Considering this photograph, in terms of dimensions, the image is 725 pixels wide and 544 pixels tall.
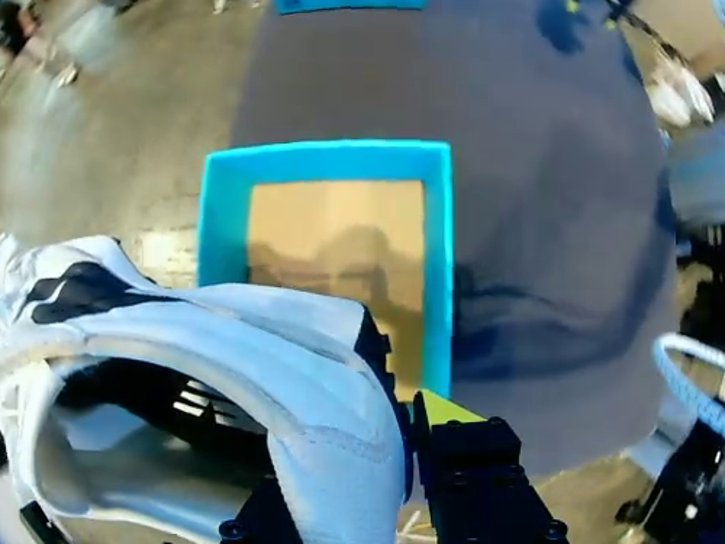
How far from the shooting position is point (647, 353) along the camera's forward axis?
44.8 centimetres

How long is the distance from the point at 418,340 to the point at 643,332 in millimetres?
520

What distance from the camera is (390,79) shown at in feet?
1.533

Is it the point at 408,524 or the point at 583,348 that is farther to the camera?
the point at 408,524

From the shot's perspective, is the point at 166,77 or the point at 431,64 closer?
the point at 431,64

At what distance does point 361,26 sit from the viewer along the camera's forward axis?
1.538ft

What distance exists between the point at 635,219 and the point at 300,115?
699 millimetres

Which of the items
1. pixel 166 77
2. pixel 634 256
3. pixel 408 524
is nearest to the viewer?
pixel 634 256

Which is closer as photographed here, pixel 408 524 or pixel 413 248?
pixel 413 248

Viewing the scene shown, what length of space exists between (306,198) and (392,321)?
0.232 meters

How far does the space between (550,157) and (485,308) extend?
30.7 centimetres

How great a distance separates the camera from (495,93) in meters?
0.460

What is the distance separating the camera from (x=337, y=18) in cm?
47.1

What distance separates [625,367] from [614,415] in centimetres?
11.7

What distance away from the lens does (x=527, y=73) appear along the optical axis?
1.498 ft

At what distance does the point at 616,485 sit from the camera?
46.92 inches

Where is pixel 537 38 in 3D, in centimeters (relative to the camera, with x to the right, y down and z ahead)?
(37.3, -53.2, 45.4)

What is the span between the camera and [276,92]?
47.5cm

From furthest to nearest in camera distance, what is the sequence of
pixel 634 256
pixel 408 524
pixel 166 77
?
pixel 408 524, pixel 166 77, pixel 634 256

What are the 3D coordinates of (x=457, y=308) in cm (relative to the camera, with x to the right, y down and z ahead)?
(14.9, 5.8, 46.5)

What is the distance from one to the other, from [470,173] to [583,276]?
28.5 centimetres

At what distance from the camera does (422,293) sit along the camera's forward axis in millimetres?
460

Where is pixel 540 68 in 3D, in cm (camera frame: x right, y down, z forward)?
(35.6, -42.9, 45.5)
